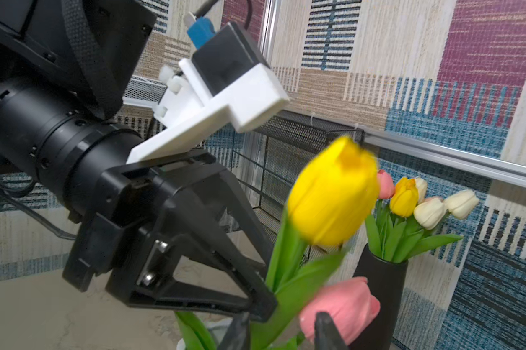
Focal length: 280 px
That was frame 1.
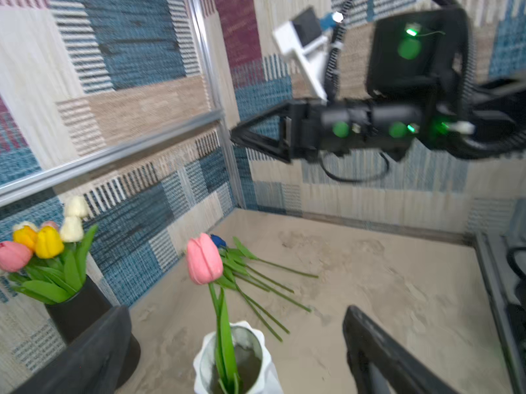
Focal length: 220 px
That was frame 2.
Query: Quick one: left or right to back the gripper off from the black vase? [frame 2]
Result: right
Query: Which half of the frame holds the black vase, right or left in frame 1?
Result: right
